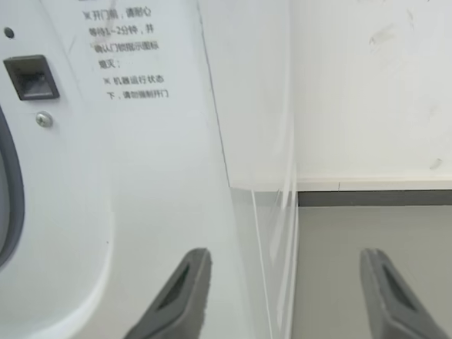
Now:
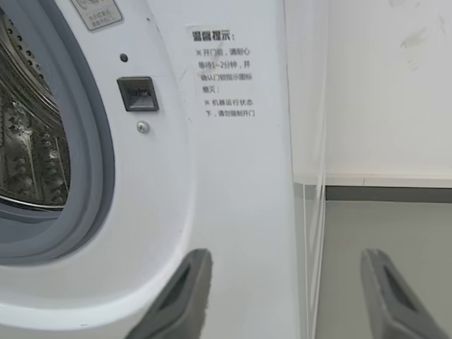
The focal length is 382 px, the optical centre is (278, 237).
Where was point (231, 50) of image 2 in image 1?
[127, 10]
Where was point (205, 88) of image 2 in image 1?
[102, 63]
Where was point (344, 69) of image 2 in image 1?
[312, 69]
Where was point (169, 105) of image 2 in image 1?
[69, 90]
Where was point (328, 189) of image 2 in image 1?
[300, 195]
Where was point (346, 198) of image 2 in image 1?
[320, 204]
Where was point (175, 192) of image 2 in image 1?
[94, 198]
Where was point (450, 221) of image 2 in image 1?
[428, 224]
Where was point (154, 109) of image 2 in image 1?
[53, 96]
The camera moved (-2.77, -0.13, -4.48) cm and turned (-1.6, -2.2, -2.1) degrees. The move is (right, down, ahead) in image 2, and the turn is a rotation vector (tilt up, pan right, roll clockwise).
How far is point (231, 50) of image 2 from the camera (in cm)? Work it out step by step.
Same point in image 1: (127, 10)
Lens distortion: small
Corrected for the turn = (127, 10) rotated by (1.6, 2.2, 2.1) degrees = (150, -7)
Shift in x = 150 − 231 = -81 px
Pixels from centre = 150 − 278 = -128 px
Depth = (focal length × move right − pixels from centre × move ahead) ÷ shift = (382 × (-2.77) − (-128) × (-4.48)) ÷ (-81) = (-1058.14 − 573.44) ÷ (-81) = -1631.58 ÷ (-81) = 20.1 cm
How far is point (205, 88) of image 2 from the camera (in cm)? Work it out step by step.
Same point in image 1: (102, 63)
Lens distortion: small
Corrected for the turn = (102, 63) rotated by (1.6, 2.2, 2.1) degrees = (124, 47)
Shift in x = 124 − 205 = -81 px
Pixels from centre = 124 − 278 = -154 px
Depth = (focal length × move right − pixels from centre × move ahead) ÷ shift = (382 × (-2.77) − (-154) × (-4.48)) ÷ (-81) = (-1058.14 − 689.92) ÷ (-81) = -1748.06 ÷ (-81) = 21.6 cm
